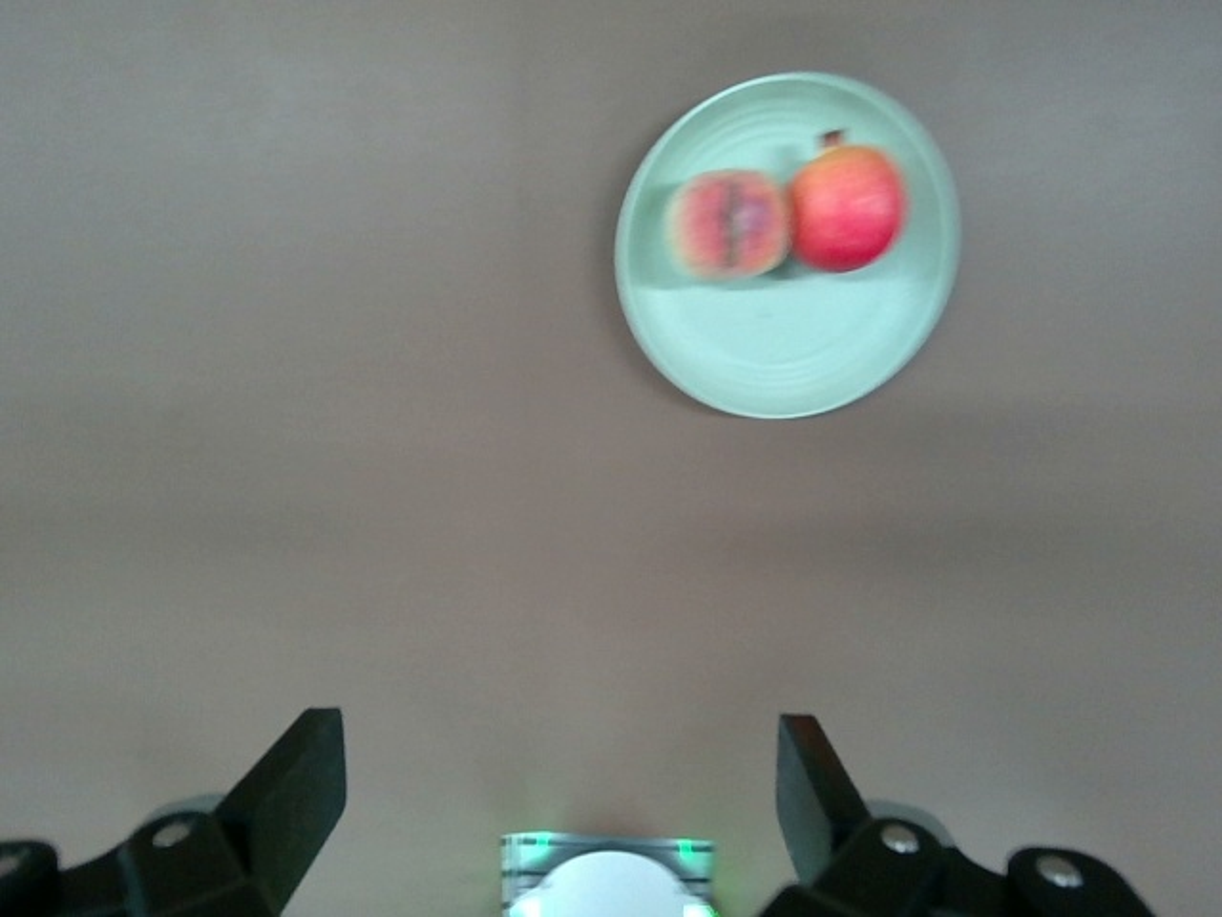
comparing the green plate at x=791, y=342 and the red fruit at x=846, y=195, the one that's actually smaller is the red fruit.
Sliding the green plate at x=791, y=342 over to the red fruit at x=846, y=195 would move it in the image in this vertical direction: up.
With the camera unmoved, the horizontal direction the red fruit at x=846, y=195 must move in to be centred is left.
